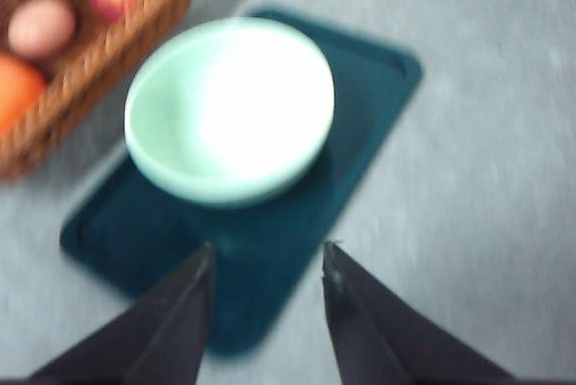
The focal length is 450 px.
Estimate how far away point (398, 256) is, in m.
0.283
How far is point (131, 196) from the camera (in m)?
0.327
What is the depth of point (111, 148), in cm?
35.6
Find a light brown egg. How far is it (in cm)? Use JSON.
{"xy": [43, 22], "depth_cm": 37.6}
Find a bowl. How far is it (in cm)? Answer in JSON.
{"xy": [230, 103], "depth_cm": 33.5}
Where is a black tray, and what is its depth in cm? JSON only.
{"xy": [133, 231], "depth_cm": 31.2}
